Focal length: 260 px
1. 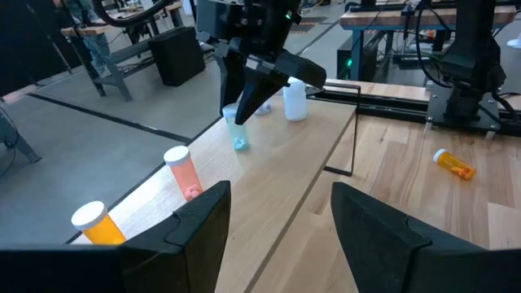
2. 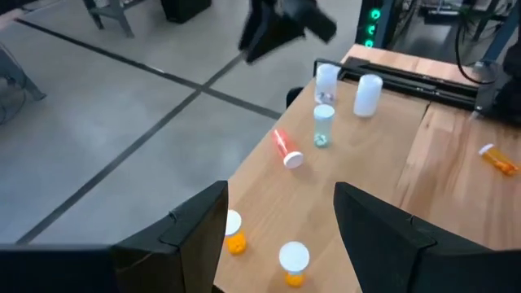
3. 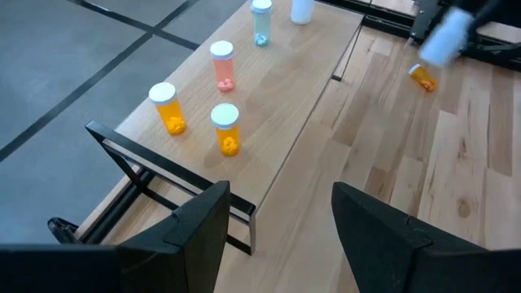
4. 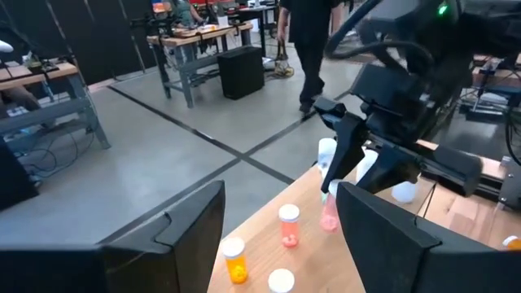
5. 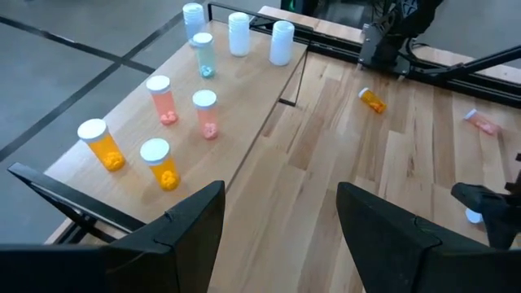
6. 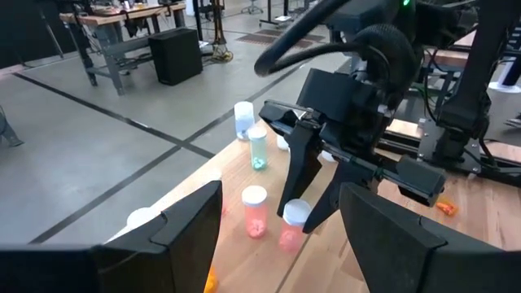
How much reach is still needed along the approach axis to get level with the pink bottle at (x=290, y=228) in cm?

about 11.5 cm

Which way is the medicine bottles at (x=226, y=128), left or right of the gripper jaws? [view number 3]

left

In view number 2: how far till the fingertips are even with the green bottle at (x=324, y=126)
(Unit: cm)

about 25.5 cm

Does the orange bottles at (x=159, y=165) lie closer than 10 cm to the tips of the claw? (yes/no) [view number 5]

no

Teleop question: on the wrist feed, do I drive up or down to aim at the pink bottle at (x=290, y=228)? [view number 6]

down

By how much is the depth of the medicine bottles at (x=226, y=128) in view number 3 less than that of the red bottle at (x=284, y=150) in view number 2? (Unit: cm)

13.3 cm

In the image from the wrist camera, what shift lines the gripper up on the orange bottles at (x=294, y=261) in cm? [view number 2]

1.7 cm to the right / 11.4 cm down

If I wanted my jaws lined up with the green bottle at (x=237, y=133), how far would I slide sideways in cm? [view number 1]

4.5 cm to the left

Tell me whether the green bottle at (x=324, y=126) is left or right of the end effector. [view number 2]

right

